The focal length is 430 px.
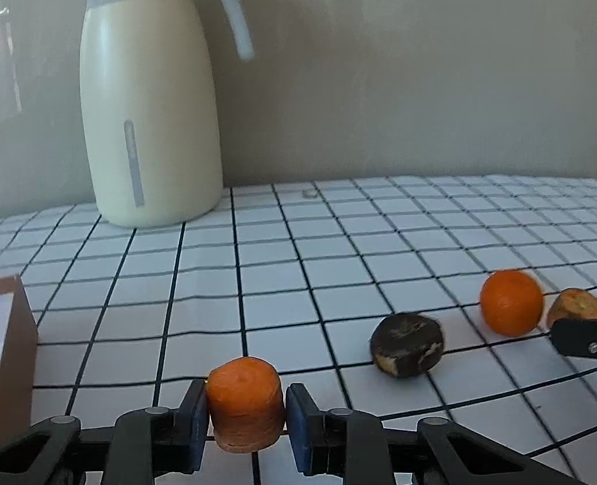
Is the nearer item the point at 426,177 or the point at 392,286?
the point at 392,286

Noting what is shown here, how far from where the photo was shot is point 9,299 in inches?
8.35

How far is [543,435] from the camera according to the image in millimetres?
167

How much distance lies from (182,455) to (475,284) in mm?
256

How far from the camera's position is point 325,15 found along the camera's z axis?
443 mm

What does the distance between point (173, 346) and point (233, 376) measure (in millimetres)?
110

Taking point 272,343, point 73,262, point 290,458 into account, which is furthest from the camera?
point 73,262

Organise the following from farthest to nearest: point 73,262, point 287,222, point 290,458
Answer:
1. point 287,222
2. point 73,262
3. point 290,458

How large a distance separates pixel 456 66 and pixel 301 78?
0.202m

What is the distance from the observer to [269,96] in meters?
0.472

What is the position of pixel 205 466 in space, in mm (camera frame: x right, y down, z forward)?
(-37, 94, 159)

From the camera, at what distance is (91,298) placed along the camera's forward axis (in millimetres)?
278

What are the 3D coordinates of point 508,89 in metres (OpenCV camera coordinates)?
(0.289, -0.212, 0.511)

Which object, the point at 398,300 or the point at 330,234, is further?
the point at 330,234

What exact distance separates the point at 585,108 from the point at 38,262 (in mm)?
748

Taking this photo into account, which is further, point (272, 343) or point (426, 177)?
point (426, 177)

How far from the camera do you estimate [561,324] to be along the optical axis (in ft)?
0.612

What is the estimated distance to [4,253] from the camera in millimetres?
346

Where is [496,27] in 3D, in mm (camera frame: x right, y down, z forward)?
(267, -288, 474)

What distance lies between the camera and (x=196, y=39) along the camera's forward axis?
13.99 inches

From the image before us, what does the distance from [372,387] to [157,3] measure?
1.117 ft

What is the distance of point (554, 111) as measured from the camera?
53.3 cm

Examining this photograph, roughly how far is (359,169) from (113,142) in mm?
297
